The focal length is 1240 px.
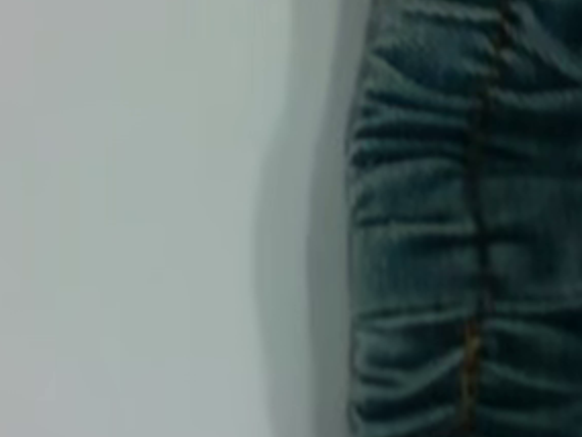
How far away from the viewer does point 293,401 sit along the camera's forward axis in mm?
187

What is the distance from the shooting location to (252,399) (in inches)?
7.25

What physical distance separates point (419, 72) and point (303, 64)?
0.020 m

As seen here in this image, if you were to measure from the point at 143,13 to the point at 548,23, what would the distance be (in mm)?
68

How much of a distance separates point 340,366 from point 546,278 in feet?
0.119

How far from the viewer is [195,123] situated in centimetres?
18.2

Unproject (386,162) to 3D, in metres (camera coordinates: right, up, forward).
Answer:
(0.015, 0.009, 0.197)

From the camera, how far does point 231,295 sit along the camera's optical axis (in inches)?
7.20

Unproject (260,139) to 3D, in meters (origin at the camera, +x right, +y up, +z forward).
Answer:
(-0.005, 0.012, 0.187)

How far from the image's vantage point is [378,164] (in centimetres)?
19.7

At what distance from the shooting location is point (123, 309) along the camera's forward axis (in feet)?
0.577

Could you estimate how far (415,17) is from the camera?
7.81 inches

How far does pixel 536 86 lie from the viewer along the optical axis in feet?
0.673

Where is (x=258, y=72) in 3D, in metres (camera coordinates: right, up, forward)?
(-0.005, 0.022, 0.188)

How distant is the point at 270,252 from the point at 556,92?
5.7cm

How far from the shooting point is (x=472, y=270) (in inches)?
7.77

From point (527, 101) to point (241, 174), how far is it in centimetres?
5.1

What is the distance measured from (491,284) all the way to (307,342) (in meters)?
0.032
